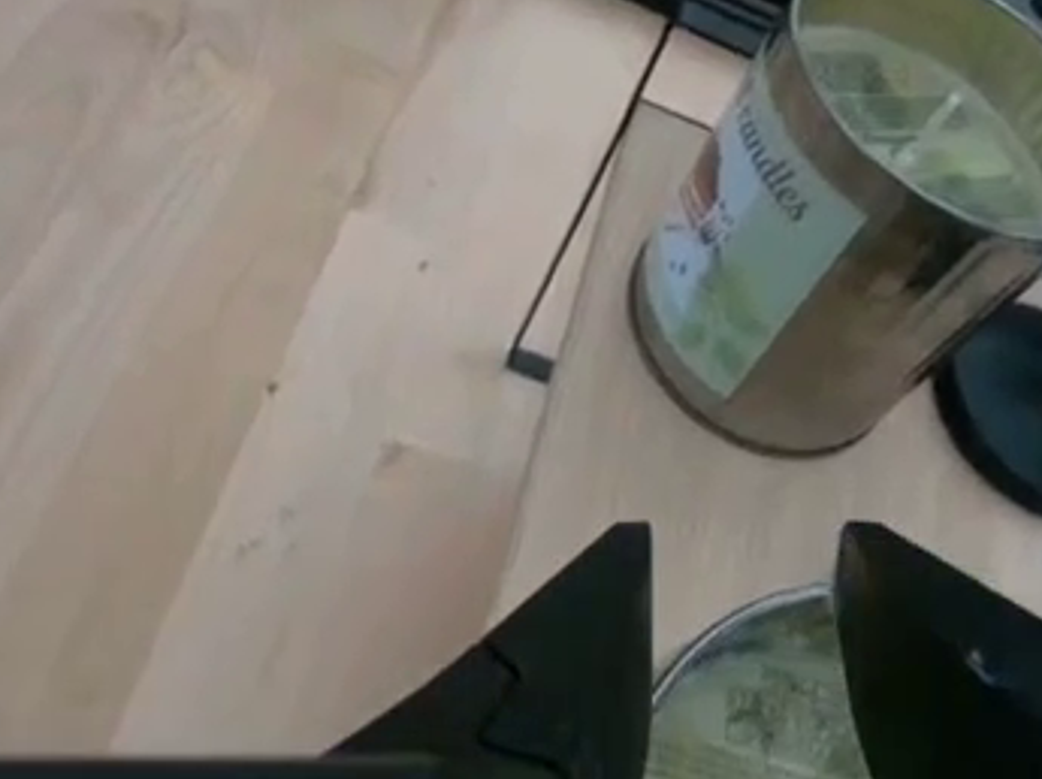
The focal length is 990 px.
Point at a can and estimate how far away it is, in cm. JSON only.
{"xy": [898, 188], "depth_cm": 17.5}
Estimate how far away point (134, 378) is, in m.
0.346
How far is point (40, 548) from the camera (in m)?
0.308
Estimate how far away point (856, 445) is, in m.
0.255
